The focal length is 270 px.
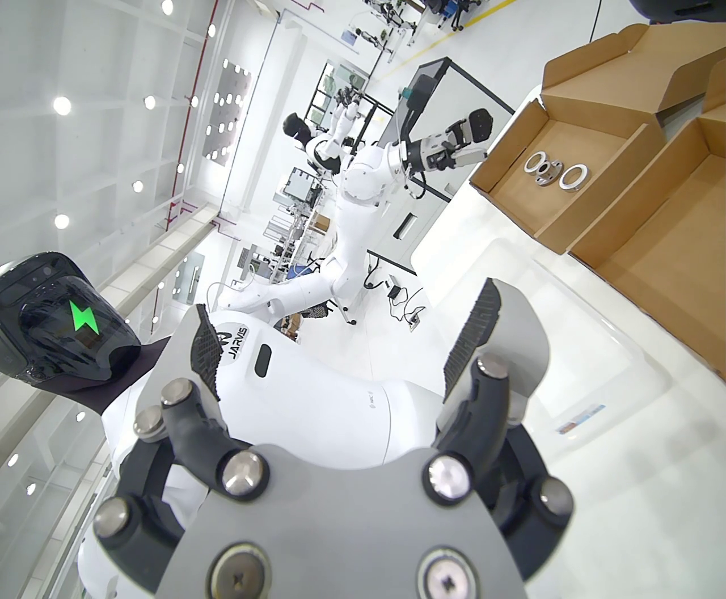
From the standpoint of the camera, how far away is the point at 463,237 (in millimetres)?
732

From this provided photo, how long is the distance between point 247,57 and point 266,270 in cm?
359.5

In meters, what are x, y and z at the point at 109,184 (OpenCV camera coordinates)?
(-3.068, -1.377, 3.442)

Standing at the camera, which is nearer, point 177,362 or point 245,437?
point 177,362

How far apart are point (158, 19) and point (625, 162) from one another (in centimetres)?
490.6

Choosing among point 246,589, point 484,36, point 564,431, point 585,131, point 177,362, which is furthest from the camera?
point 484,36

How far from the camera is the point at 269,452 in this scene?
0.06 metres

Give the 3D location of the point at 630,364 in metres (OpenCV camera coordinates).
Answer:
(0.350, 0.090, 0.307)

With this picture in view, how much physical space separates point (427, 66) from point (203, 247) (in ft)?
18.01

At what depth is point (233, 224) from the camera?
18.480 feet

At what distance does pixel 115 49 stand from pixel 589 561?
485.4cm

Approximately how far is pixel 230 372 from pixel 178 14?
5129 mm

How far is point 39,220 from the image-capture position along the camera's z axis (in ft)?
9.14

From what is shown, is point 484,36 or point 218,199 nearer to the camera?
point 484,36

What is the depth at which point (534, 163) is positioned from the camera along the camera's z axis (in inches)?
22.92

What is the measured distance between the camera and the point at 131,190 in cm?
394.4

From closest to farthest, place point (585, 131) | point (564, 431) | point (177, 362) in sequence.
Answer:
point (177, 362)
point (564, 431)
point (585, 131)

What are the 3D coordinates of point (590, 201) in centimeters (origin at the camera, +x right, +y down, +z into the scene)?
(35.4, -12.9, 37.0)

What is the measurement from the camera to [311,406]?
45.0 cm

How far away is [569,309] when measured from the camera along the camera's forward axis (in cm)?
40.5

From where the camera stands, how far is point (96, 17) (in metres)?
2.42

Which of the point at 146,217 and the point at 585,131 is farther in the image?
the point at 146,217

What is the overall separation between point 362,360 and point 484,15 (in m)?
4.25
